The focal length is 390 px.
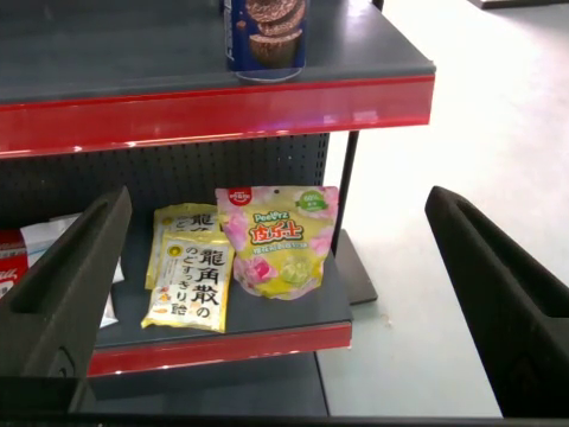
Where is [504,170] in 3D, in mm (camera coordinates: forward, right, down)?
(1826, 964, -191)

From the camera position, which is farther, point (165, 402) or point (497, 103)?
point (497, 103)

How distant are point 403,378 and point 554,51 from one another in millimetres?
2402

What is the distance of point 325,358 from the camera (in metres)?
1.169

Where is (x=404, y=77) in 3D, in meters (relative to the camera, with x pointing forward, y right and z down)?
(0.333, 0.098, -0.112)

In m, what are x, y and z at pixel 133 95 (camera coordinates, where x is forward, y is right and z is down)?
(0.289, -0.115, -0.090)

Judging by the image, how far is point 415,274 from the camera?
1398 mm

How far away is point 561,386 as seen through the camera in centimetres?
7.6

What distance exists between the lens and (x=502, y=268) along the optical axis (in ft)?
0.319

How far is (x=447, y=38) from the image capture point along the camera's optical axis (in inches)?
101.92

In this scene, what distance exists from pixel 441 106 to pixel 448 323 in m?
1.249

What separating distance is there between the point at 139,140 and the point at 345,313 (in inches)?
19.06

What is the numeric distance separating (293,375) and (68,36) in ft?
2.815

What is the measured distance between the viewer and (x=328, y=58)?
33.9 cm

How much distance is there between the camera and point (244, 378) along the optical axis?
952mm

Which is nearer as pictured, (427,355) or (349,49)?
(349,49)

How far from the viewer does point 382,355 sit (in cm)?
119.4

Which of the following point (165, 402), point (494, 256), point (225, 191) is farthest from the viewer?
point (165, 402)

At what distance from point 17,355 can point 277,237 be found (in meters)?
0.536

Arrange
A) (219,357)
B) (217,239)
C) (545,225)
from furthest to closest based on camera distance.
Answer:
(545,225) > (217,239) > (219,357)

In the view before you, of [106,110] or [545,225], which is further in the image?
[545,225]

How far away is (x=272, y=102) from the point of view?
0.312 m

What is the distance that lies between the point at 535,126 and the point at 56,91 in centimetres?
228.0
